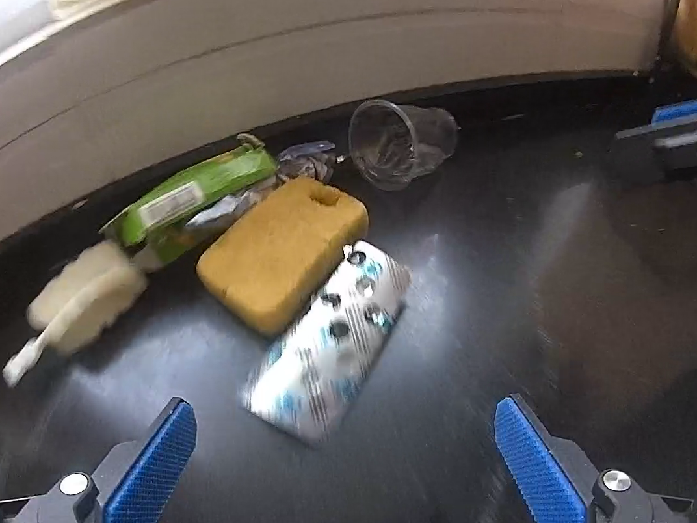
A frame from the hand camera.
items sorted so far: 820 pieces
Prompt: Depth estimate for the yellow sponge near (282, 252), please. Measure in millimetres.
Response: 225 mm

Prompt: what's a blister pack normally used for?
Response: it holds individual pills or tablets sealed until they're needed.

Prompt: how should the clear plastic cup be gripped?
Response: gently, so it doesn't get crushed

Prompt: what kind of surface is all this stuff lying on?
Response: a dark, shiny surface

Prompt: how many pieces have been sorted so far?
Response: 820 pieces

